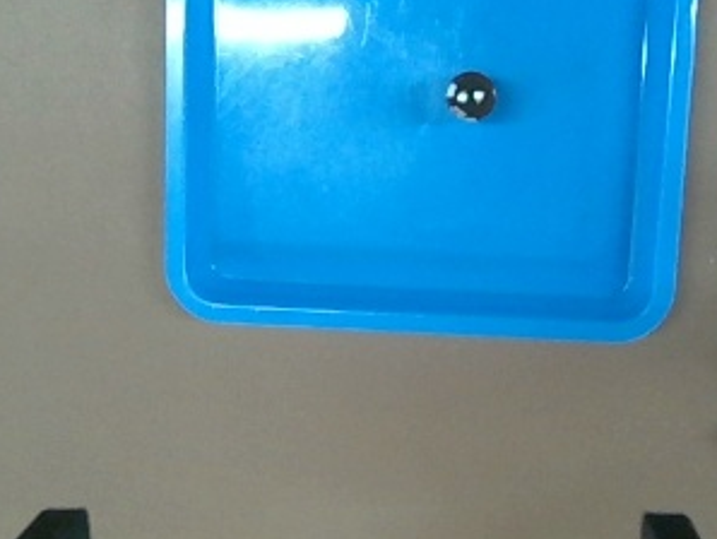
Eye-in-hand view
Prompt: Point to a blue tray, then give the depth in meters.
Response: (424, 215), 0.630 meters

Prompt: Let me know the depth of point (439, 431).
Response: 0.662 meters

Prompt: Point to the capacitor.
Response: I'd need a view that shows the capacitor, and this one doesn't.

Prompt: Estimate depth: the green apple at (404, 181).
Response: No green apple in view, so I can't say.

